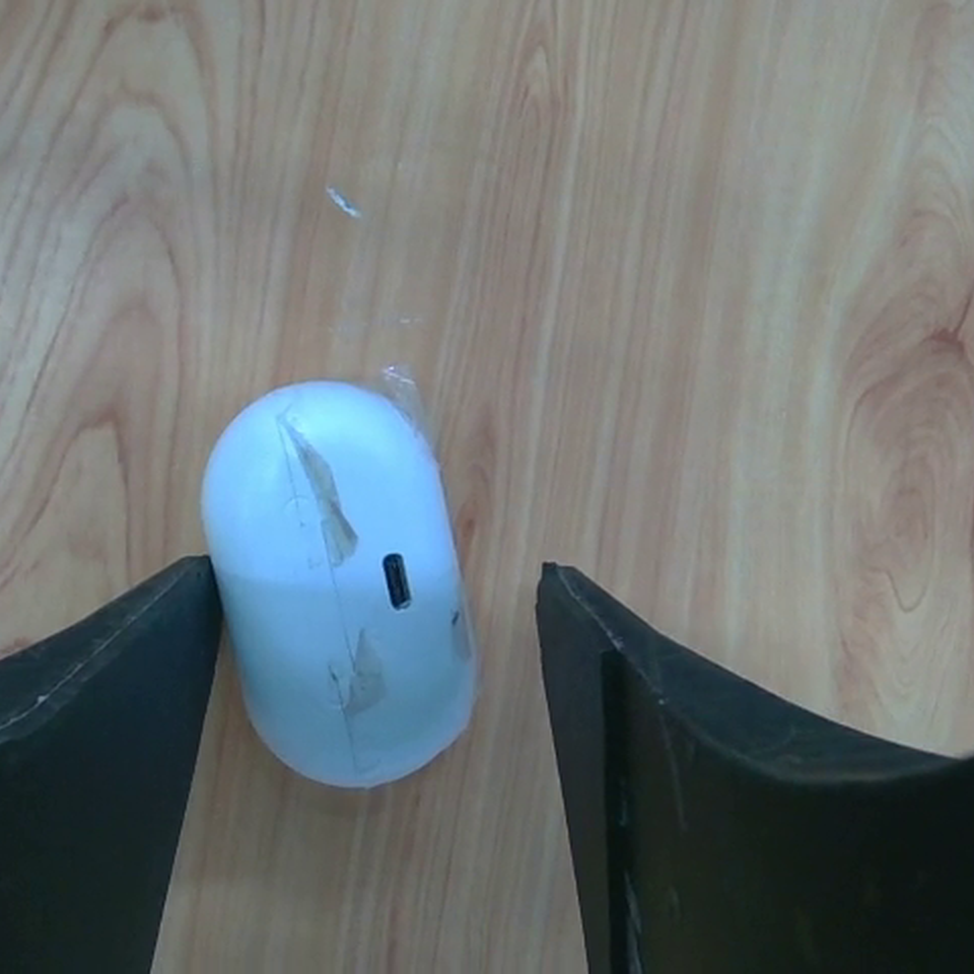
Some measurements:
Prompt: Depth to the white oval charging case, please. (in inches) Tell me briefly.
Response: It's about 5.2 inches away.

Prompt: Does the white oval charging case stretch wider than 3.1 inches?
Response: No

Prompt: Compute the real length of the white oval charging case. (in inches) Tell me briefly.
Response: About 2.5 inches.

